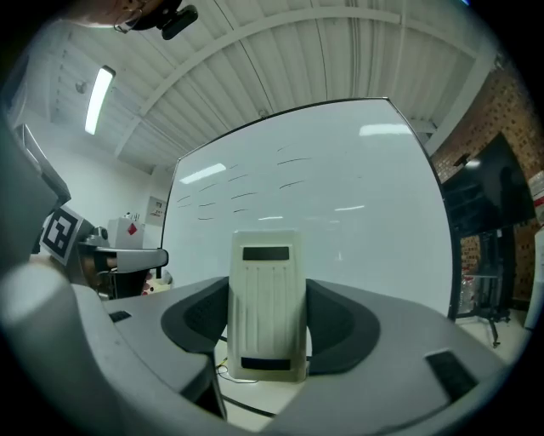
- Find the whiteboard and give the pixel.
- <358, 222>
